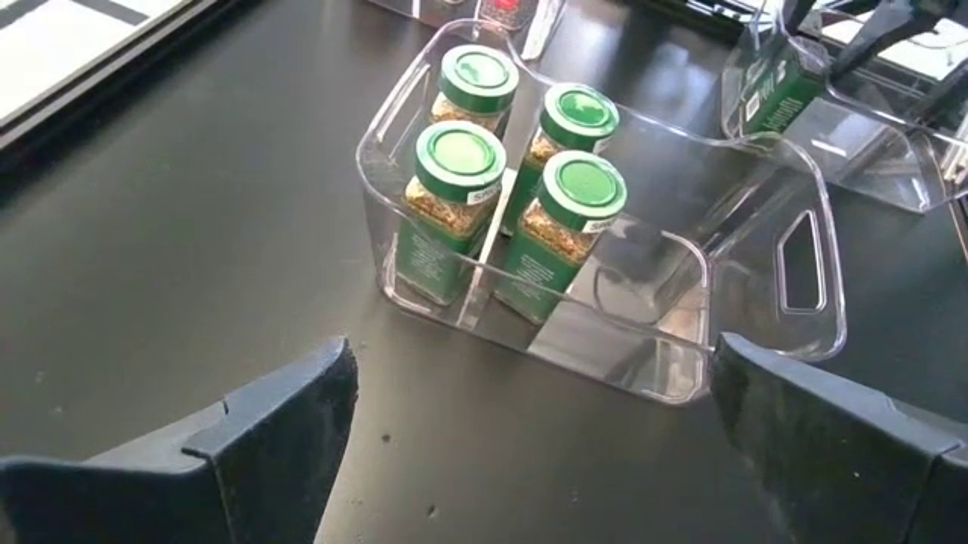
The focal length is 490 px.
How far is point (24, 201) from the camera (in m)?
0.297
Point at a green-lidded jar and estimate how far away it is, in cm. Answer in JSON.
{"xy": [451, 191], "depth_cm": 23.1}
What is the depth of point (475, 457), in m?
0.274
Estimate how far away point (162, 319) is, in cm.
27.7
